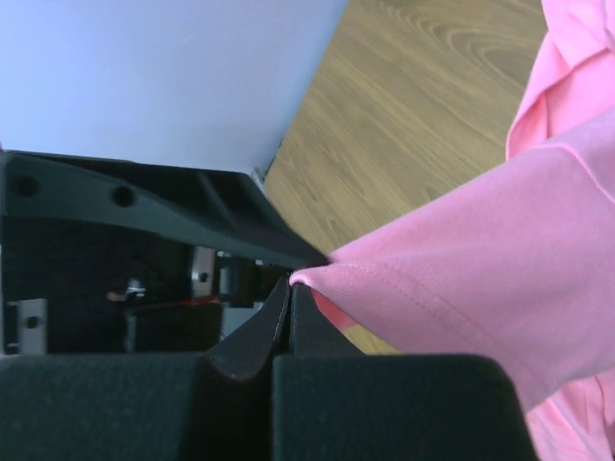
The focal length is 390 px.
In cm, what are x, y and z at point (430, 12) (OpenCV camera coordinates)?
(14.5, -25.7, 46.2)

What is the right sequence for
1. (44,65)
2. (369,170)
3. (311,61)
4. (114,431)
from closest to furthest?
(114,431), (369,170), (44,65), (311,61)

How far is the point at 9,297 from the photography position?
0.156 metres

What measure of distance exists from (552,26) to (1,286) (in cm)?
43.1

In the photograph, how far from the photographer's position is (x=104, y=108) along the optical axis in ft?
2.079

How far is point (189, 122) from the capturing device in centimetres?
70.4

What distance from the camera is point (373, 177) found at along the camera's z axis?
1.683ft

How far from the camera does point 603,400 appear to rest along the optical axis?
10.96 inches

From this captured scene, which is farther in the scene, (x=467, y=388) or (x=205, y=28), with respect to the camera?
(x=205, y=28)

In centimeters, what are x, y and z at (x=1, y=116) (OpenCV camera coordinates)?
(-46.0, -17.1, 58.7)

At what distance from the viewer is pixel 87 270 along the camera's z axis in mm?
170

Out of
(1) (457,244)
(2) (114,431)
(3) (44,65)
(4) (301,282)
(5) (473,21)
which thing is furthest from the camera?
(3) (44,65)

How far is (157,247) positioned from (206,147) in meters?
0.602

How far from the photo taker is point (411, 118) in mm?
467

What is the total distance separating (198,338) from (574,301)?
18.3 cm

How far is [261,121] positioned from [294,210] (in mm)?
204

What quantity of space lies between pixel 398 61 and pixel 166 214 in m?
0.445

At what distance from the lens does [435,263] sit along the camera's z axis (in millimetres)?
151

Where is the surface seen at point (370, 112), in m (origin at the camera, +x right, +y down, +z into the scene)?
(0.085, -0.160, 0.534)

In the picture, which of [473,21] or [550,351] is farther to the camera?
[473,21]

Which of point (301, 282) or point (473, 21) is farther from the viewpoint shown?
point (473, 21)

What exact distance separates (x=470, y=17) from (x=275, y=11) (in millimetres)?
329

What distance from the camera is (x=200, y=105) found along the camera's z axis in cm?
68.9
